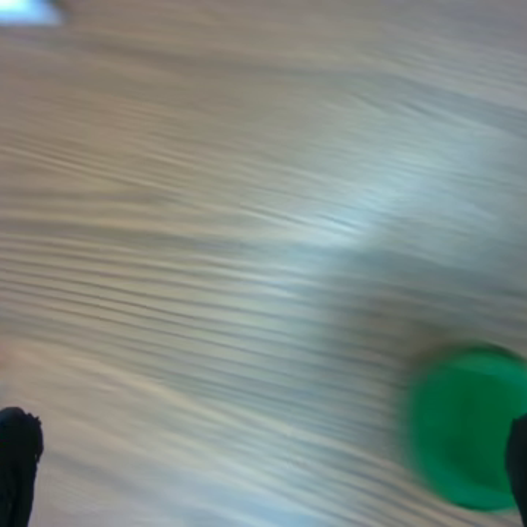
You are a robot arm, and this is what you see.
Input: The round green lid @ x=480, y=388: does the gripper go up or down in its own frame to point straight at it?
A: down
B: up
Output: A
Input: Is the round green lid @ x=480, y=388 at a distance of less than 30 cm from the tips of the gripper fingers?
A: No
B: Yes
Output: B
